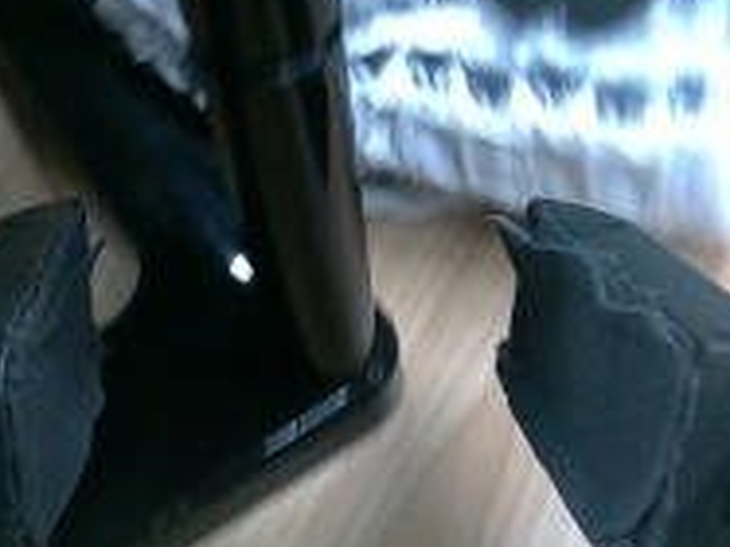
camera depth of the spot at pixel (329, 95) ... 8.5 cm
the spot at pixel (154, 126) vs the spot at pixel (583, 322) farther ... the spot at pixel (154, 126)
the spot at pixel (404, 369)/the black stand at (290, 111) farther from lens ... the spot at pixel (404, 369)
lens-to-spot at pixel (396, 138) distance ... 15.4 cm
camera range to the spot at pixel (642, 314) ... 8.4 cm
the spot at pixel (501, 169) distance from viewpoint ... 15.2 cm
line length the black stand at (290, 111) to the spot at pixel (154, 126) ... 9.5 cm
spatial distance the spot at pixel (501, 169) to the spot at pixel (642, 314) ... 7.1 cm
